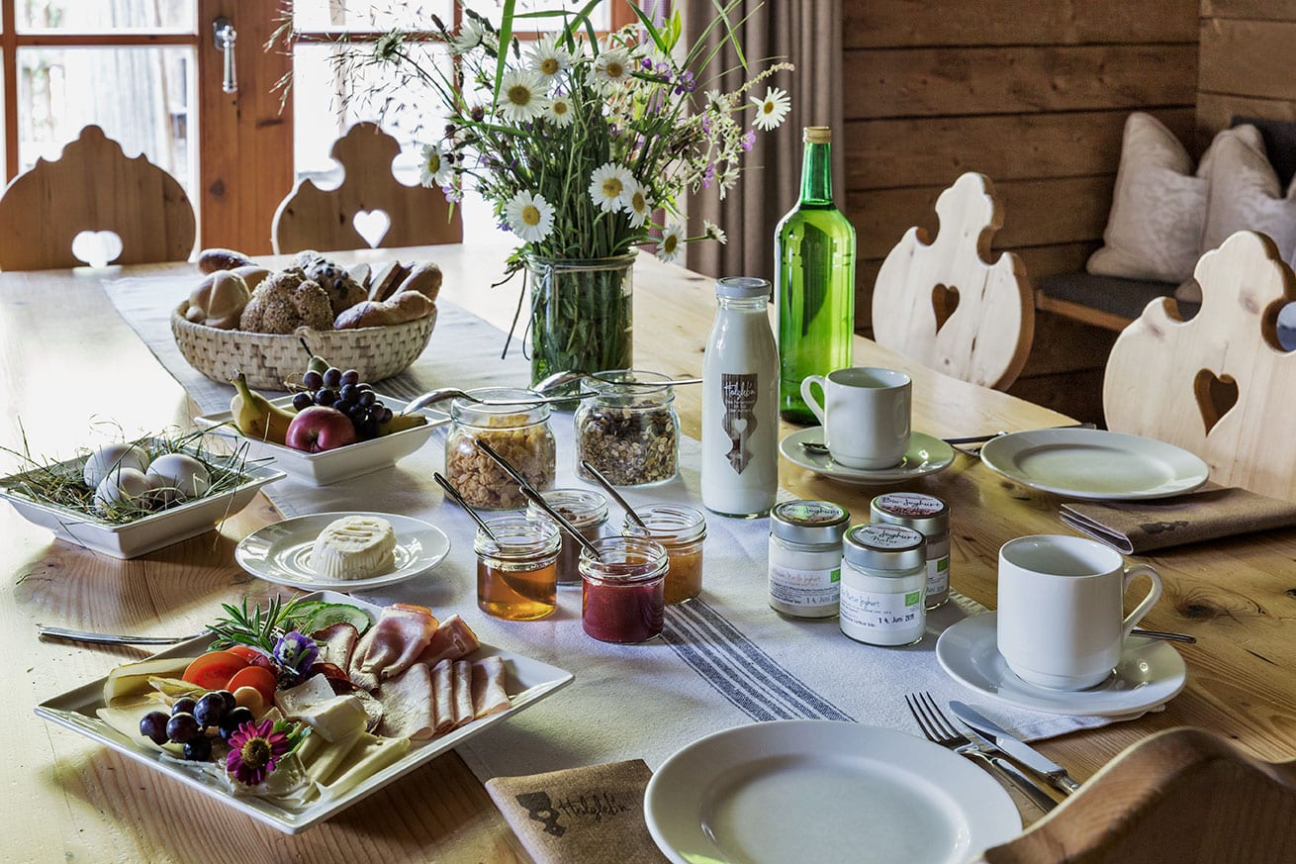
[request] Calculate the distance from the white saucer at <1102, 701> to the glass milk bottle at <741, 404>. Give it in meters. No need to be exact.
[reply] about 0.4 meters
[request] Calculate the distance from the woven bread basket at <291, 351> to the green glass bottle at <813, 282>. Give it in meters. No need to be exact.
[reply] about 0.5 meters
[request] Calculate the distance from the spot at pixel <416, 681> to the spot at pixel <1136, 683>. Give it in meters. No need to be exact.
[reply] about 0.5 meters
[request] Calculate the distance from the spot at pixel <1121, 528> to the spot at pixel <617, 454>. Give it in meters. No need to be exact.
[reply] about 0.4 meters
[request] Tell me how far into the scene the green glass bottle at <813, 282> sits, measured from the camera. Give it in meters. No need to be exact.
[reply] about 1.9 meters
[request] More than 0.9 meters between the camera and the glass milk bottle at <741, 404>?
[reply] yes
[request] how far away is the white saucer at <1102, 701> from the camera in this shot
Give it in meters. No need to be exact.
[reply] about 1.4 meters
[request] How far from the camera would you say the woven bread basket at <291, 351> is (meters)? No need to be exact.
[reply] about 2.0 meters
